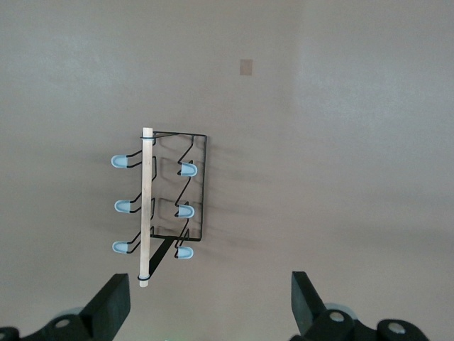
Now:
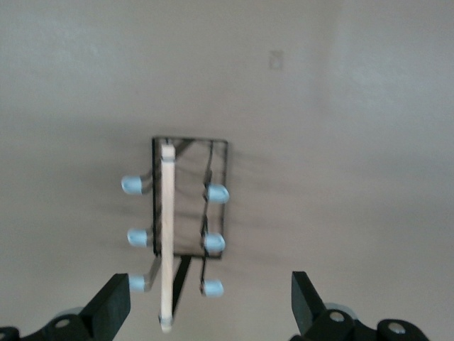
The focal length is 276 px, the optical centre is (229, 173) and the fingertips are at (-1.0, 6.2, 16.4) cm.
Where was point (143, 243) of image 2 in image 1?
[127, 210]
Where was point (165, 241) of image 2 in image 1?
[143, 205]
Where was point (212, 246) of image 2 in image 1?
[184, 214]
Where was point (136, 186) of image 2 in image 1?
[123, 161]
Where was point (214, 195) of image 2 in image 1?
[185, 170]
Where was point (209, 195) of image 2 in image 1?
[181, 170]
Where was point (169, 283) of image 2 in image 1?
[147, 244]
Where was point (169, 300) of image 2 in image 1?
[147, 259]
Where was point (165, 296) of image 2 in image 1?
[143, 256]
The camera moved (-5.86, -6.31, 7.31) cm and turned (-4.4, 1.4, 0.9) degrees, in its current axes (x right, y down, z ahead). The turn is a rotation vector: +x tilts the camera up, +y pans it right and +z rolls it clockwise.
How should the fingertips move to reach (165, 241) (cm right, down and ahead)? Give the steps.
Same point in image 1: (143, 205)
Lens distortion: small
Corrected for the turn = (143, 205) rotated by (4.4, -1.4, -0.9) degrees = (136, 185)
Disparity in y = 185 − 241 = -56 px
Pixels from centre = 185 − 173 = 12 px
Depth = (focal length × move down − pixels from centre × move ahead) / disparity = (276 × (-6.31) − 12 × 7.31) / (-56) = (-1741.56 − 87.72) / (-56) = -1829.28 / (-56) = 32.7 cm
Right of the camera = (x − centre x) × depth / focal length = (165 − 229) × 32.7 / 276 = -7.6 cm
Down from the camera = (y − centre y) × depth / focal length = (241 − 173) × 32.7 / 276 = 8.1 cm
Offset = (right, down, depth) − fingertips = (-7.6, 8.1, 32.7) − (-1.0, 6.2, 16.4) = (-6.6, 1.9, 16.3) cm
Is that point where the fingertips would close? no
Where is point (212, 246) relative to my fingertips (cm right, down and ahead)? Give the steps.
Same point in image 1: (184, 214)
Lens distortion: small
Corrected for the turn = (184, 214) rotated by (4.4, -1.4, -0.9) degrees = (178, 193)
Disparity in y = 193 − 246 = -53 px
Pixels from centre = 193 − 173 = 20 px
Depth = (focal length × move down − pixels from centre × move ahead) / disparity = (276 × (-6.31) − 20 × 7.31) / (-53) = (-1741.56 − 146.2) / (-53) = -1887.76 / (-53) = 35.6 cm
Right of the camera = (x − centre x) × depth / focal length = (212 − 229) × 35.6 / 276 = -2.2 cm
Down from the camera = (y − centre y) × depth / focal length = (246 − 173) × 35.6 / 276 = 9.4 cm
Offset = (right, down, depth) − fingertips = (-2.2, 9.4, 35.6) − (-1.0, 6.2, 16.4) = (-1.2, 3.2, 19.2) cm
Is that point where the fingertips would close? no
